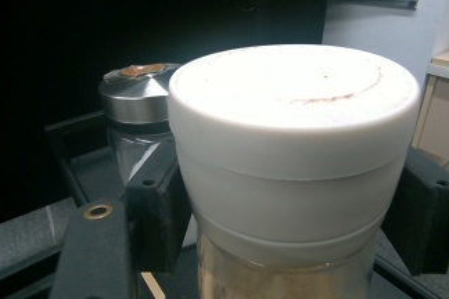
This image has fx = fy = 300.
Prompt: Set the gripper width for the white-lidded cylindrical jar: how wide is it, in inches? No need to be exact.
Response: roughly 2 inches

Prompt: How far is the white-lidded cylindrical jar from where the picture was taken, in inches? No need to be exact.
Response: roughly 2 inches

